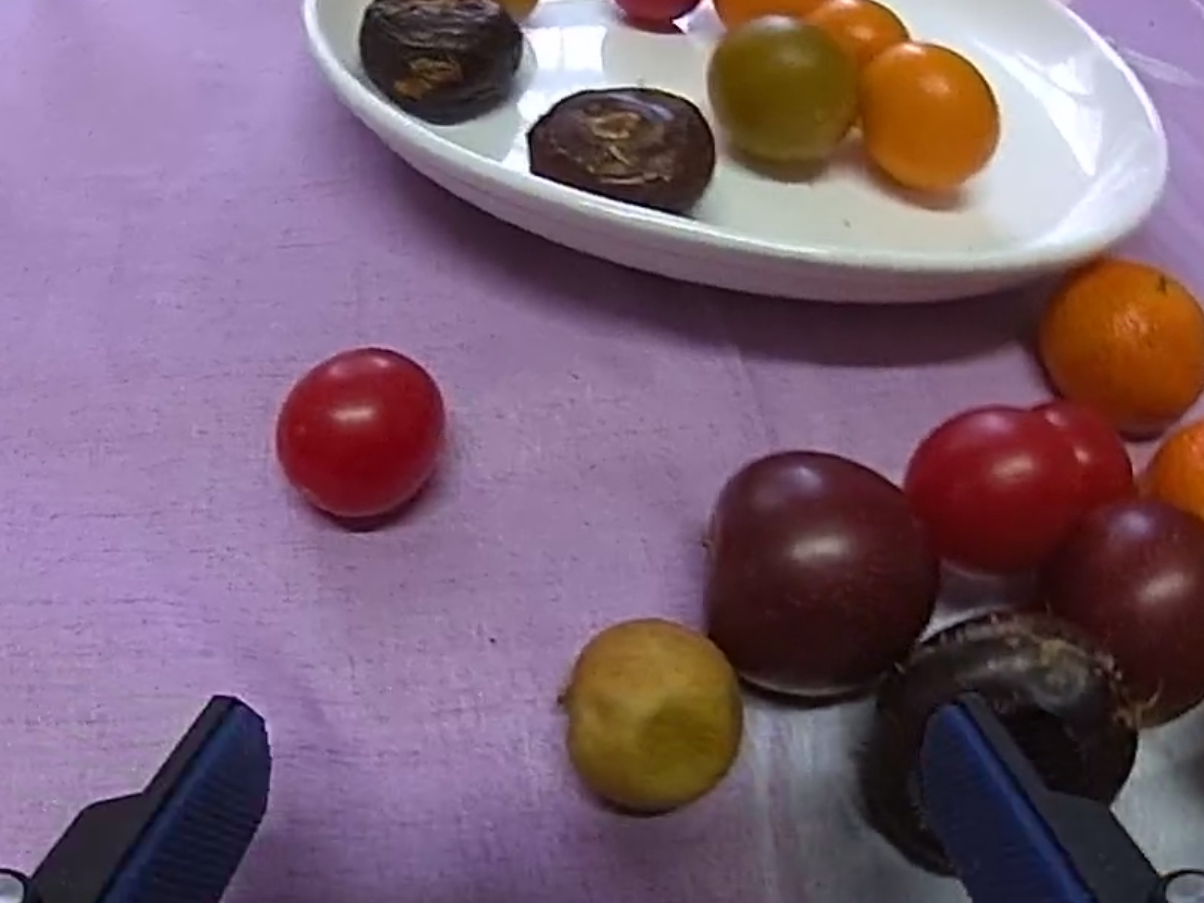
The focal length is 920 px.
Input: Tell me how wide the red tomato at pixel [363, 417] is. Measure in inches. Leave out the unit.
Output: 1.2
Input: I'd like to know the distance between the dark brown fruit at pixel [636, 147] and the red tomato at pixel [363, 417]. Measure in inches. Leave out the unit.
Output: 3.3
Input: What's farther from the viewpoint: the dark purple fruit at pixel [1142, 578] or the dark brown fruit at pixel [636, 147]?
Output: dark brown fruit
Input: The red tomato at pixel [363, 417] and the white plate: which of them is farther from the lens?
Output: white plate
